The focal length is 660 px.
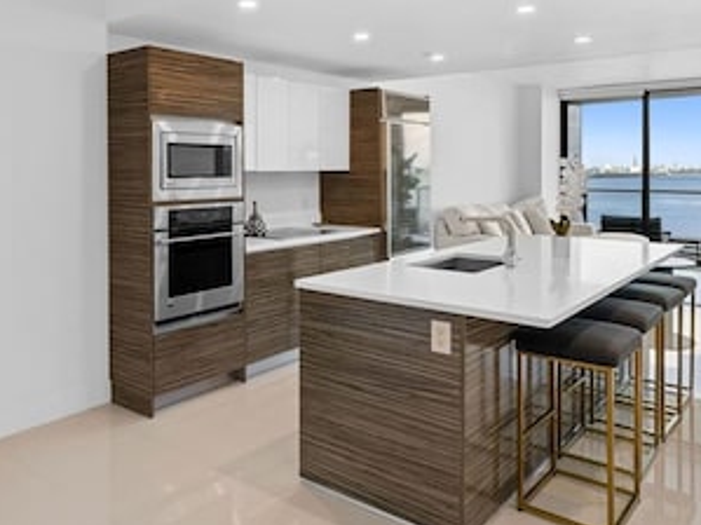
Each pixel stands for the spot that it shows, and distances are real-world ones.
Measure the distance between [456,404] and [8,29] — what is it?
109 inches

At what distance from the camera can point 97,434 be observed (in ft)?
11.3

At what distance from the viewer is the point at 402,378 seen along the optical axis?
9.00 ft

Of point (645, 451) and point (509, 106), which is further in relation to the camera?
point (509, 106)

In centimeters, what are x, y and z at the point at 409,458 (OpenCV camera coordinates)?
(20, 74, 275)

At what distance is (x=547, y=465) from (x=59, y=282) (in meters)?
2.62

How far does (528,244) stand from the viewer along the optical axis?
463cm

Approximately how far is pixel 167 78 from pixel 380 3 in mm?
1239

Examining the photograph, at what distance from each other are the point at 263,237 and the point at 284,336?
0.79 metres

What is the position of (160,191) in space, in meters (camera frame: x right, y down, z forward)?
(-1.07, -0.40, 3.56)

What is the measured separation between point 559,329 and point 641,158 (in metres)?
7.78

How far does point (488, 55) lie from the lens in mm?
5129

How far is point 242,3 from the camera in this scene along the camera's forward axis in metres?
3.38

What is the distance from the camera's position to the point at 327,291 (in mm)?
2847

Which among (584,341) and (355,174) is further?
(355,174)

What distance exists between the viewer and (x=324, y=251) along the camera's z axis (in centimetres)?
490

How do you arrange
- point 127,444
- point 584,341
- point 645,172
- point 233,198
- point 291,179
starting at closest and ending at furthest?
point 584,341, point 127,444, point 233,198, point 291,179, point 645,172

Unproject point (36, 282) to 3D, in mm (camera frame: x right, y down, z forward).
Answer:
(-1695, 107, 3395)

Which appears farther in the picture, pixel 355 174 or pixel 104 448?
pixel 355 174

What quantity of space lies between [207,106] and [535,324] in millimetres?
2309

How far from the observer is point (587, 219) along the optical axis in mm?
10816

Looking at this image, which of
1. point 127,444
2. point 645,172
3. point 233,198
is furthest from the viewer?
point 645,172

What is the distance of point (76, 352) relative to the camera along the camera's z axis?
12.1 ft
